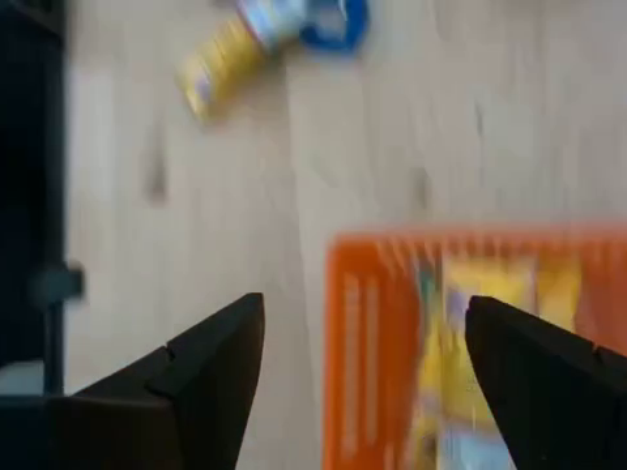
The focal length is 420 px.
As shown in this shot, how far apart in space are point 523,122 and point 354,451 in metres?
0.178

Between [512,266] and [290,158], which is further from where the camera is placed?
[290,158]

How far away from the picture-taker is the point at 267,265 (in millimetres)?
254

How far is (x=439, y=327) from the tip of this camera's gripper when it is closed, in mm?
74

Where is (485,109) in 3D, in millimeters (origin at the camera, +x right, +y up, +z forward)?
(91, 67, 221)

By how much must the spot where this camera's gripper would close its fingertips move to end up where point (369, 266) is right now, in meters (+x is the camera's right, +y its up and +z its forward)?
(0.011, 0.005, 0.077)

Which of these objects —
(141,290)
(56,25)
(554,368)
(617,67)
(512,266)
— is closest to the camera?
(554,368)

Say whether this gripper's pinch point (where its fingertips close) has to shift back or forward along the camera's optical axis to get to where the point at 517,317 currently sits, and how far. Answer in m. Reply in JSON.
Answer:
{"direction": "back", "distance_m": 0.022}

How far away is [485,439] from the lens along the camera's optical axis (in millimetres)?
155

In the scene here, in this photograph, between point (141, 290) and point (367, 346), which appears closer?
point (367, 346)

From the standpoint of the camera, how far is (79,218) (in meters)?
0.315

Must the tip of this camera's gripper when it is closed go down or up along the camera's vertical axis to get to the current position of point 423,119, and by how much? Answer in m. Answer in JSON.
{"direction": "up", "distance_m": 0.083}

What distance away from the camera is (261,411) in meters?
0.244

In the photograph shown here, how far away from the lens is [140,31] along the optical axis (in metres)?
0.317

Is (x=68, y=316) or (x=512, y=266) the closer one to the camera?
(x=512, y=266)

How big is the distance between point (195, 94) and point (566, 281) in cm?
24.0

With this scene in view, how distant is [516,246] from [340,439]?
12.4 centimetres

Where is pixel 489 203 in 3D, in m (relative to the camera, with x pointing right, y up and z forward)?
(0.090, 0.016, 0.214)

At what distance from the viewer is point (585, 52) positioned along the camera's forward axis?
20.6 centimetres

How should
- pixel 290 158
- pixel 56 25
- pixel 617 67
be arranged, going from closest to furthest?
pixel 617 67
pixel 290 158
pixel 56 25

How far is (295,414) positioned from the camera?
236 mm

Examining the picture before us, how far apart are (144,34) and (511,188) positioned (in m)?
0.278

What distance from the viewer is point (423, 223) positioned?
0.739 feet

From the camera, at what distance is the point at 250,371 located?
0.288 ft

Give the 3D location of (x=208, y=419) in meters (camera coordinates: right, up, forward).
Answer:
(-0.016, -0.029, 0.066)

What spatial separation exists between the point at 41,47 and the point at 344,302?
34.2 centimetres

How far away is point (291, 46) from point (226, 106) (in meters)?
0.057
